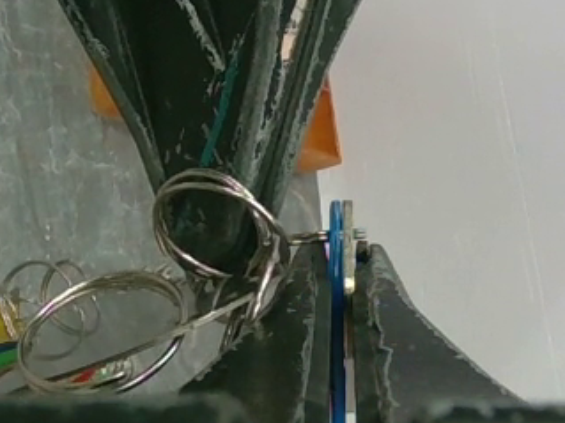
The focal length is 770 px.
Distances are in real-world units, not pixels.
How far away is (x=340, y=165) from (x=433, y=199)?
12.9 cm

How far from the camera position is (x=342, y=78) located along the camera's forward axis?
96.3cm

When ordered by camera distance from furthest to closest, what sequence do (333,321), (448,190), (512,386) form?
(448,190) > (512,386) > (333,321)

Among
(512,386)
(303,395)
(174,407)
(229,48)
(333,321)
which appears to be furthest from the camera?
(512,386)

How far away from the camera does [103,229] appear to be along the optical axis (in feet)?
1.96

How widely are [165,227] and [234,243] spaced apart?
15 mm

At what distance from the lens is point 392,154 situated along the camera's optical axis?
2.975 ft

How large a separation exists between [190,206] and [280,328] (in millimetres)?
47

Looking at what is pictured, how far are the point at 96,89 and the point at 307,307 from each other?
0.54 m

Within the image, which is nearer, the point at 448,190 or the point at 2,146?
the point at 2,146

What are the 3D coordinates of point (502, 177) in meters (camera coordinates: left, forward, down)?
(-0.245, 0.834, -0.037)

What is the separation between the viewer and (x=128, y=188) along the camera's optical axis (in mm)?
630

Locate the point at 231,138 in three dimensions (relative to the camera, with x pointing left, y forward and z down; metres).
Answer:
(0.009, 0.138, -0.013)

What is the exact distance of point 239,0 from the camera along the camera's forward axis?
14.0 centimetres

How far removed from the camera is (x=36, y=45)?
57.8 centimetres

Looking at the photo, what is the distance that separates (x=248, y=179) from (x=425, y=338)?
52 mm

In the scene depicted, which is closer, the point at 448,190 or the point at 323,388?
the point at 323,388

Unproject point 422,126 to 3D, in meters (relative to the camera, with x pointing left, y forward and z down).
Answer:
(-0.166, 0.893, -0.101)

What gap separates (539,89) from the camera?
82.9 centimetres

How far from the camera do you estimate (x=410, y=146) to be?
0.90 metres

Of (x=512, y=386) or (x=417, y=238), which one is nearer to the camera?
(x=512, y=386)

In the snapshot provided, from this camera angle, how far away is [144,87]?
0.497ft
